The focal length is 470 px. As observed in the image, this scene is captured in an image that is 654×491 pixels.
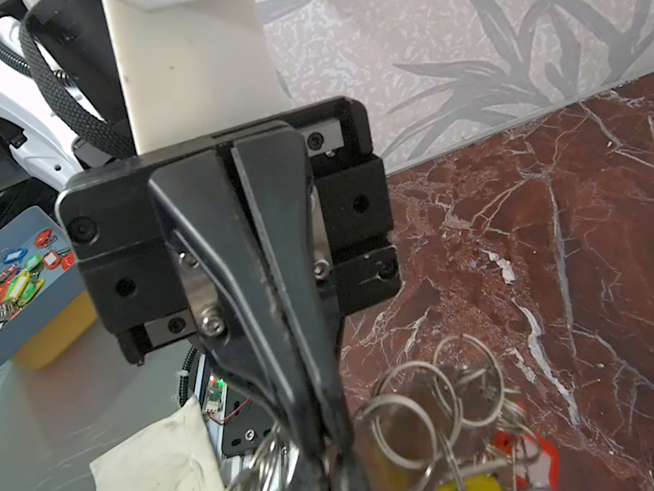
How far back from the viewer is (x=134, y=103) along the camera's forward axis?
141 millimetres

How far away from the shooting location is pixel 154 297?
0.16 meters

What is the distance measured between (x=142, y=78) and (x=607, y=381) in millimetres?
428

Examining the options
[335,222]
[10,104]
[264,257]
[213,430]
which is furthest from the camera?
[213,430]

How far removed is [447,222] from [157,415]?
0.40m

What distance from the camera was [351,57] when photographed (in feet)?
2.21

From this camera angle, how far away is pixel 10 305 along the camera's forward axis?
0.68m

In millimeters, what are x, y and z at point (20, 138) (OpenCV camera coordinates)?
(-227, -75, 346)

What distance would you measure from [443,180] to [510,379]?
28.2 cm

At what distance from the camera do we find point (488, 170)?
62.8 centimetres

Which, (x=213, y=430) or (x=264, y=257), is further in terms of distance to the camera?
(x=213, y=430)

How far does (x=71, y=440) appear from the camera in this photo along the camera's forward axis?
0.59m

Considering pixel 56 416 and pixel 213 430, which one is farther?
pixel 56 416

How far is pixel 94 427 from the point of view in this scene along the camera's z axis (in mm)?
589

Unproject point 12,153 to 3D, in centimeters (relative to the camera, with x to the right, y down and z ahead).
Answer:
(-24.0, -6.7, 35.6)

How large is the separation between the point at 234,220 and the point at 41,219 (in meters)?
0.84

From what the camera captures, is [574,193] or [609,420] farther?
[574,193]

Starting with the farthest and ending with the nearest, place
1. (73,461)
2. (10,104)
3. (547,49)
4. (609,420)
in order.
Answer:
(547,49) → (73,461) → (609,420) → (10,104)

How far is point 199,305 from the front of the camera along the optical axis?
146mm

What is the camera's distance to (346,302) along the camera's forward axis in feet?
0.56

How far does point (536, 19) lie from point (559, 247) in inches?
13.35

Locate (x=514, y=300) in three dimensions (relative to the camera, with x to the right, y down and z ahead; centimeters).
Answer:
(19.0, 5.0, 49.3)

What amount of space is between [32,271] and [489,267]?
25.96 inches
